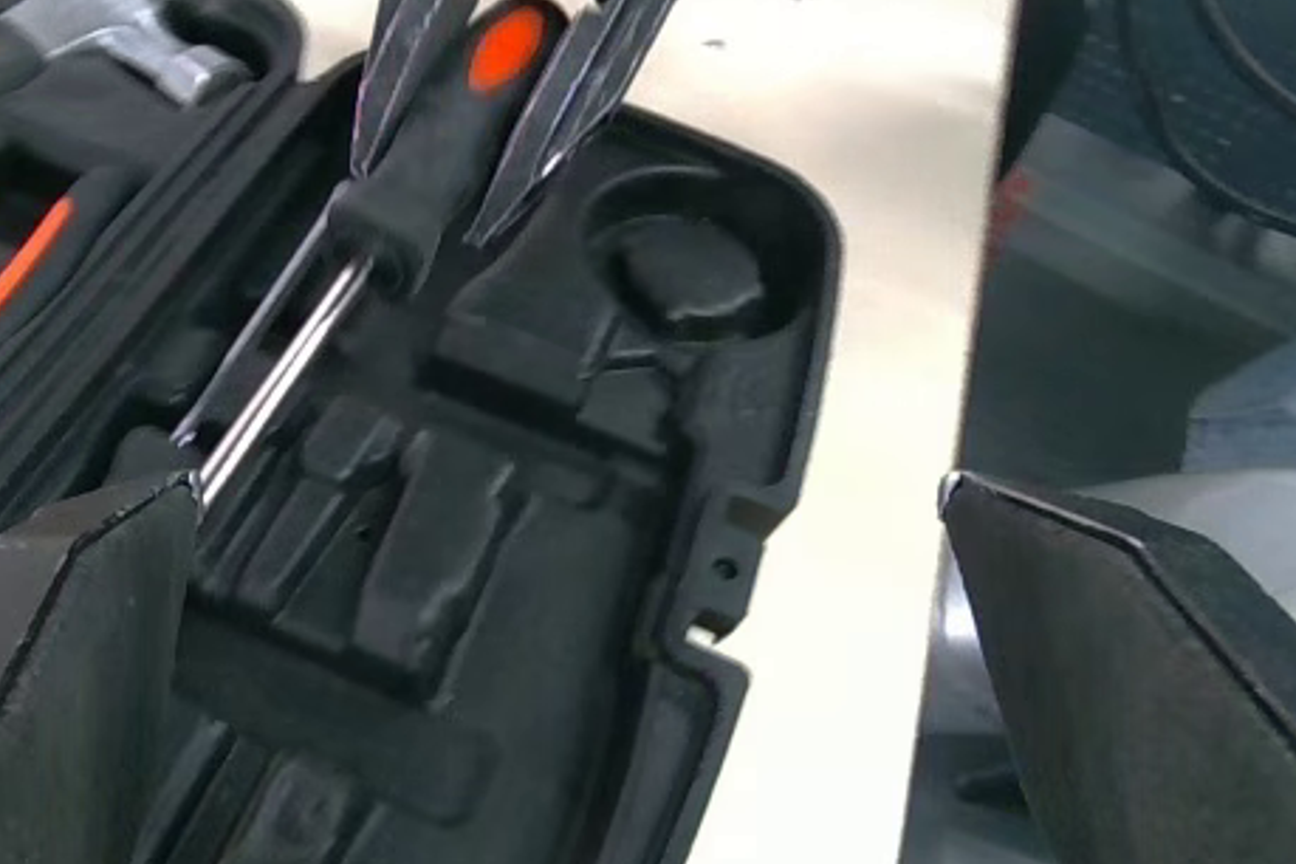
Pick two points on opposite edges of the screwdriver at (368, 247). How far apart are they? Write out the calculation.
Real size ≈ 2.6 cm
Opposite edges: (322, 213), (420, 284)
Size in the image = √((420 - 322)² + (284 - 213)²) = 121 px
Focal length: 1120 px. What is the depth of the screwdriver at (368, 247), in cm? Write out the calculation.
Distance from the camera = focal length · real size / size in the image = 1120 · 2.6 / 121 = 24.1 cm
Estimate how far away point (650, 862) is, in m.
0.188
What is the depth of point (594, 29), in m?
0.237
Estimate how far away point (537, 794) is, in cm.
21.2
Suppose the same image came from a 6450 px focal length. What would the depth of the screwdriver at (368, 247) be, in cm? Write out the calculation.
Distance from the camera = focal length · real size / size in the image = 6450 · 2.6 / 121 = 138.6 cm
